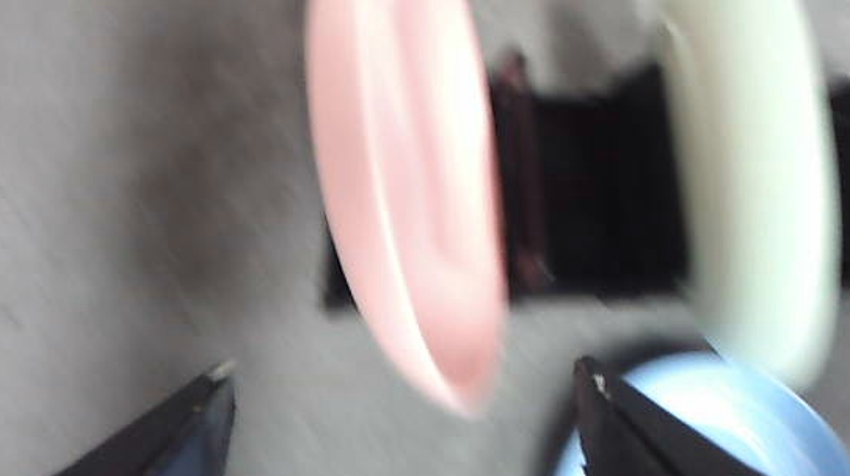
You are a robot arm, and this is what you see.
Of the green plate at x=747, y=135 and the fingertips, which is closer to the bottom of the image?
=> the fingertips
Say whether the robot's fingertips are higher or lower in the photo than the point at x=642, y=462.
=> higher
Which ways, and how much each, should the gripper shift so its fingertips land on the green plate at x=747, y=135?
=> 0.12m right, then 0.01m up, then 0.14m forward
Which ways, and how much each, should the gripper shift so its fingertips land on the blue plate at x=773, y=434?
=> 0.20m right, then 0.18m down, then 0.22m forward
